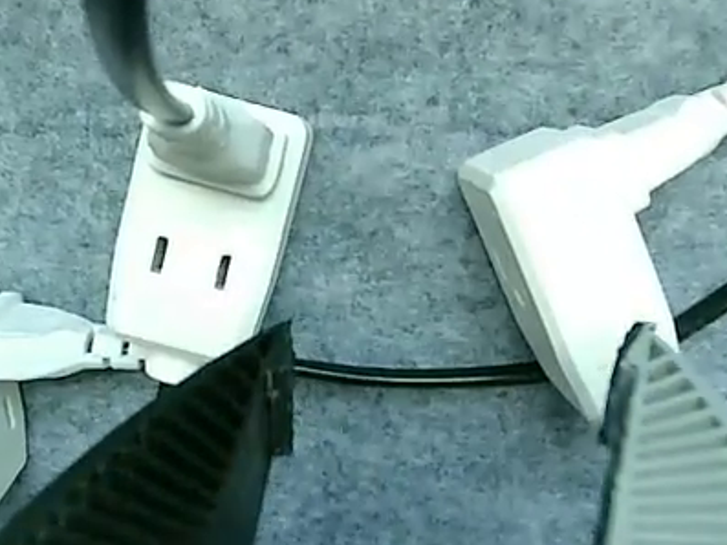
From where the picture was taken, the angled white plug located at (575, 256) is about 13.1 cm away.
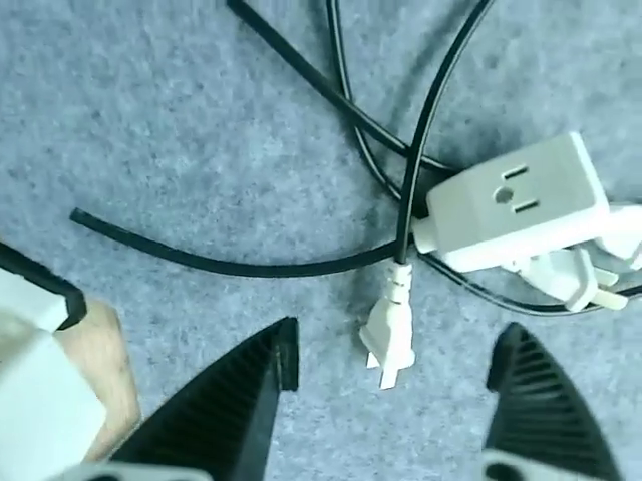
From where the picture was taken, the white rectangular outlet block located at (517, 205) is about 14.1 cm away.
